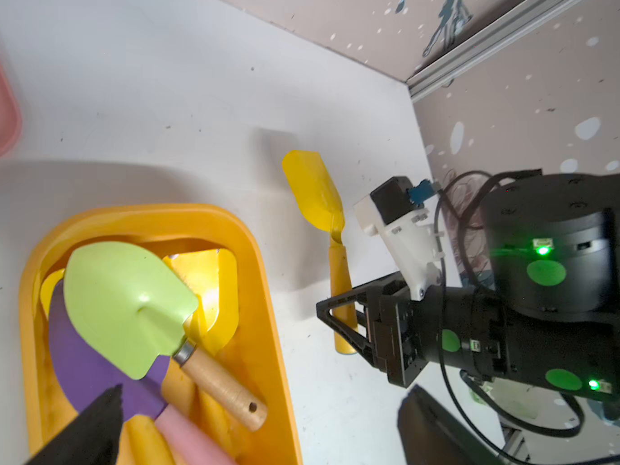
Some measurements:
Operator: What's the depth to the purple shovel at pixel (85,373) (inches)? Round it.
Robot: 8 in.
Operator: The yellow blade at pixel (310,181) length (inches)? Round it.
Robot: 4 in.
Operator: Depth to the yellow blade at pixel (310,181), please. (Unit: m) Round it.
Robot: 0.31 m.
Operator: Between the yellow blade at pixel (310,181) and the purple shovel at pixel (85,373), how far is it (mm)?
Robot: 237 mm.
